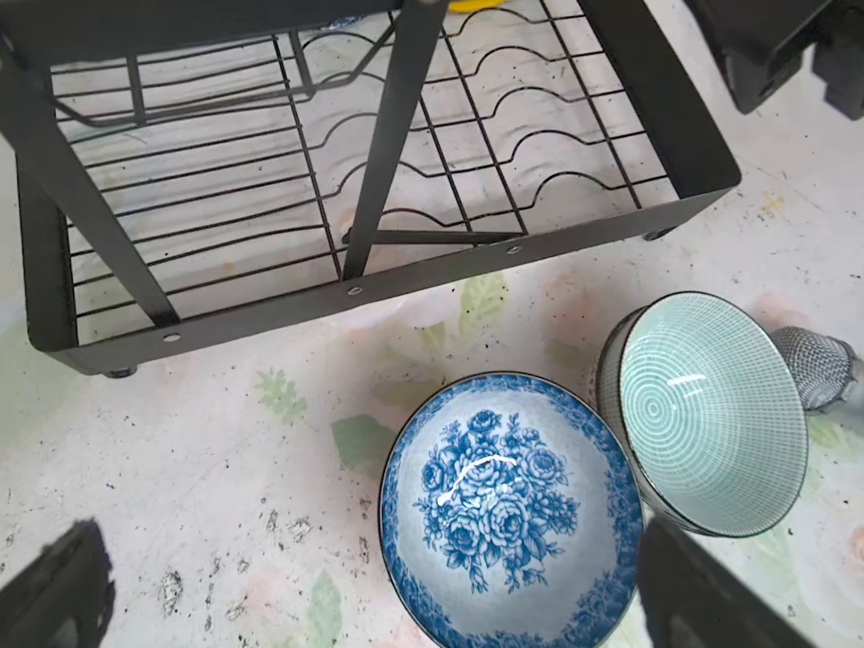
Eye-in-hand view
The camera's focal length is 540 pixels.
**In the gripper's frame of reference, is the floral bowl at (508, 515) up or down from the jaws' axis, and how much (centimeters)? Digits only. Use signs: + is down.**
15.9

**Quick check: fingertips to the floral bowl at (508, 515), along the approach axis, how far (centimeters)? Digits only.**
13.3

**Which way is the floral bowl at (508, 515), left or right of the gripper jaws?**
right

